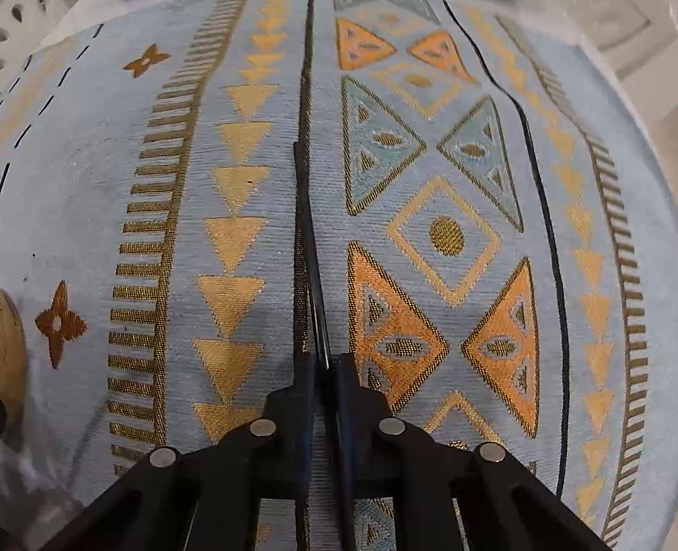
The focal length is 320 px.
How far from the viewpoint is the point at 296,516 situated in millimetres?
108

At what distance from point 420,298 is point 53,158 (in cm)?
24.4

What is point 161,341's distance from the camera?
4.82 inches

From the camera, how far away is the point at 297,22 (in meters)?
0.19

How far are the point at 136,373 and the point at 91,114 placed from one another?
18.3cm

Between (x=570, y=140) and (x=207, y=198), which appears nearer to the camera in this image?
(x=207, y=198)

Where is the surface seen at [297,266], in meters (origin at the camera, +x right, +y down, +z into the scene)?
(-0.017, -0.004, 0.136)

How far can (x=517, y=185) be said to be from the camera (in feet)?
0.51

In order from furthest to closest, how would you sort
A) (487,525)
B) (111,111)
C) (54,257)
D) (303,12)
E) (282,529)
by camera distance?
(303,12) → (111,111) → (54,257) → (282,529) → (487,525)

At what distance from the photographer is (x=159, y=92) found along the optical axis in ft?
0.52

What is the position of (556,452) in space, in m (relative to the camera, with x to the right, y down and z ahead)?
(0.115, 0.090, 0.120)

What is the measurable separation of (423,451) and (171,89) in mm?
223

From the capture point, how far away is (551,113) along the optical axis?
0.18 meters

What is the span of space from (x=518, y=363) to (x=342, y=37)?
0.24 m

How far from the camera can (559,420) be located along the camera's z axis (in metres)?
0.12

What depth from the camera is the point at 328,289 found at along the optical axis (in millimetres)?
134

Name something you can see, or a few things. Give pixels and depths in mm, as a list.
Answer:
- thin black chopstick (310, 246): 138 mm
- patterned tablecloth (70, 184): 139 mm

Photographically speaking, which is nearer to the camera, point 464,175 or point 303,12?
point 464,175
